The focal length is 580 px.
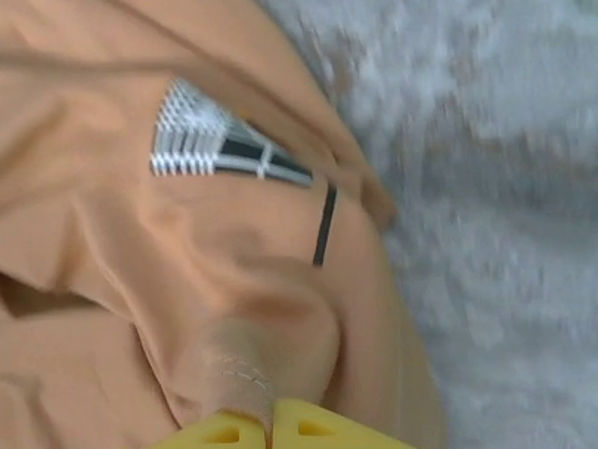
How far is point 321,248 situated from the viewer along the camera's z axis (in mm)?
178

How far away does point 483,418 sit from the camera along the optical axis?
204 millimetres

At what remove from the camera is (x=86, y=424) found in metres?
0.193

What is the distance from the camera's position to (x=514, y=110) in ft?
0.746

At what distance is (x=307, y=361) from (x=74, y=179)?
0.119 m

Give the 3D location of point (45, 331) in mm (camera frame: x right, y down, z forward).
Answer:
(-92, 39, 202)

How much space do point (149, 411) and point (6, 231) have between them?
8.8 centimetres

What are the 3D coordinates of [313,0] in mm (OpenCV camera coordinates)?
(6, -99, 254)

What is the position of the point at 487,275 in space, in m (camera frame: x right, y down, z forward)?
(0.068, 0.018, 0.215)

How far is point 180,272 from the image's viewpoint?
0.186 metres

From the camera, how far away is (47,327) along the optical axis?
20.3 cm

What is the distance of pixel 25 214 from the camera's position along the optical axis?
0.701 feet

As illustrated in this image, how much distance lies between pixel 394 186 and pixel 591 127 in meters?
0.075

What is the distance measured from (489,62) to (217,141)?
0.117 meters

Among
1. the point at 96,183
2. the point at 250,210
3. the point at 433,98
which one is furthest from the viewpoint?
the point at 433,98

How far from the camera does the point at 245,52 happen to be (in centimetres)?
23.8

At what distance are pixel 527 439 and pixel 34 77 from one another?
23.1 centimetres

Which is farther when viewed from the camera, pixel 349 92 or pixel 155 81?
pixel 349 92

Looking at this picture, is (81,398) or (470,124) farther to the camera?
(470,124)

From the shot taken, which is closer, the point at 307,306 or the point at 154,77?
the point at 307,306

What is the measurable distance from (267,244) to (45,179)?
100 millimetres

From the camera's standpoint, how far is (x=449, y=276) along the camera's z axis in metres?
0.217

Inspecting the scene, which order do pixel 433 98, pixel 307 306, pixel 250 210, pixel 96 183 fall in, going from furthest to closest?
pixel 433 98, pixel 96 183, pixel 250 210, pixel 307 306
